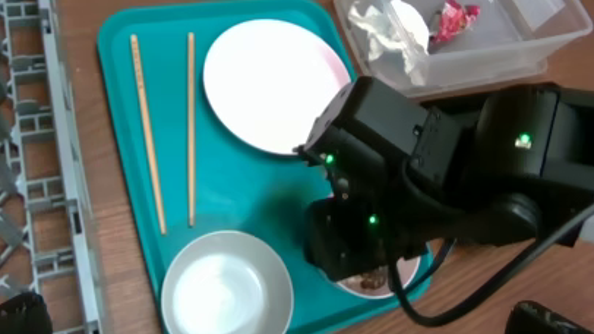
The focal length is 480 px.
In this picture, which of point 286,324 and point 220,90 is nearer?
point 286,324

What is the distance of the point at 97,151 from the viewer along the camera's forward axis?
0.49 metres

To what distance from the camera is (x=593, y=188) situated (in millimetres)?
230

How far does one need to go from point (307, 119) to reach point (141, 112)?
0.19m

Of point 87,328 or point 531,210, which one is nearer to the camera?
point 531,210

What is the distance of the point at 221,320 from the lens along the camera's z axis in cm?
46.0

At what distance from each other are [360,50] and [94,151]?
1.196 feet

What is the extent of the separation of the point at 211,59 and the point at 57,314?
309mm

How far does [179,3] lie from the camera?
595mm

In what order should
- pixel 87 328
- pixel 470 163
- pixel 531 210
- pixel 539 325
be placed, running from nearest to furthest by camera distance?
pixel 539 325 < pixel 531 210 < pixel 470 163 < pixel 87 328

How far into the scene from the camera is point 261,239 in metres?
0.51

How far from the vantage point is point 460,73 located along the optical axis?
0.63m

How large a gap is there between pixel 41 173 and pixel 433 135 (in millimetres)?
374

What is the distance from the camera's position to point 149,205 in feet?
1.59

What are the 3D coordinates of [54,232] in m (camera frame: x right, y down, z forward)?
(-0.231, 0.062, 0.445)

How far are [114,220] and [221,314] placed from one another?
14.1 centimetres

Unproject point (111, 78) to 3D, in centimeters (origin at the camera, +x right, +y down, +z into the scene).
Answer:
(-20.6, -9.8, 51.6)

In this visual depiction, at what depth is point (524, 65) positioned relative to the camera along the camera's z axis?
2.299 feet

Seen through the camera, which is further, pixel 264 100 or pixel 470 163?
pixel 264 100

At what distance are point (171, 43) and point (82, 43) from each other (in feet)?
0.33

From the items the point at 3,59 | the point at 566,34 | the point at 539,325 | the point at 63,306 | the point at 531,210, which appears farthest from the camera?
the point at 566,34

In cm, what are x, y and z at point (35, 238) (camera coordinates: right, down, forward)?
(-24.4, 6.6, 43.6)

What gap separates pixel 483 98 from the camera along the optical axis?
0.64 metres
